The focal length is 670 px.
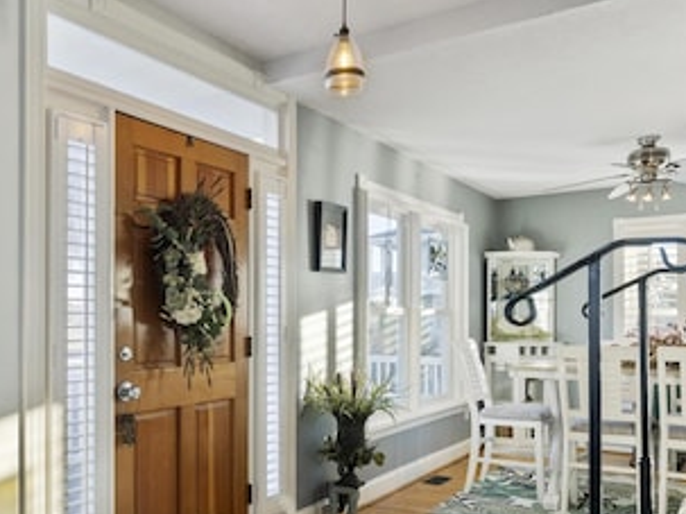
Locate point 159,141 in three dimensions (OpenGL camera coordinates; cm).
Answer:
(-82, 51, -291)

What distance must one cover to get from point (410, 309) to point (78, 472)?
10.8 ft

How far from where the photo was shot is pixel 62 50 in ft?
8.31

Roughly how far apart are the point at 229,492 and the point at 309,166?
1925 mm

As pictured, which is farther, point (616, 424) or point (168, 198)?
point (616, 424)

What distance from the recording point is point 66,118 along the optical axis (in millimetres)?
2470

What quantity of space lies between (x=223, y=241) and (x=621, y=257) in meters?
5.08

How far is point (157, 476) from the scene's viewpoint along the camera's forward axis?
2783 mm

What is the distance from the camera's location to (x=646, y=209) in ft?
22.6

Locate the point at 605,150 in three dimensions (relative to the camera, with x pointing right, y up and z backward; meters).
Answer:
(1.90, 0.76, -5.48)

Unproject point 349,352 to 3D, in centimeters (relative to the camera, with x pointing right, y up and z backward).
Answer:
(2, -62, -433)

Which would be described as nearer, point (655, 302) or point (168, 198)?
point (168, 198)

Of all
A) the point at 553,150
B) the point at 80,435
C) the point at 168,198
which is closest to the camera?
the point at 80,435

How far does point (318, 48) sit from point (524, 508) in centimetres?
311

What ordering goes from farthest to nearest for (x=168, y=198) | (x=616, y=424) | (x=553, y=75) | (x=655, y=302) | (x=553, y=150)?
1. (x=655, y=302)
2. (x=553, y=150)
3. (x=616, y=424)
4. (x=553, y=75)
5. (x=168, y=198)

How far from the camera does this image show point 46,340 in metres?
2.30

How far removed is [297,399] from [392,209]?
6.17ft

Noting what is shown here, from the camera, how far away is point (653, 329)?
22.1 feet

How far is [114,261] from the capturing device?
8.61ft

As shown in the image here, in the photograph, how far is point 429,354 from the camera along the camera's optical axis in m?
5.82

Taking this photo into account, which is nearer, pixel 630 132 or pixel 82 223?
pixel 82 223

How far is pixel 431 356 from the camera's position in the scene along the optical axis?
585cm

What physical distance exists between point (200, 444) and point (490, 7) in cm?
234
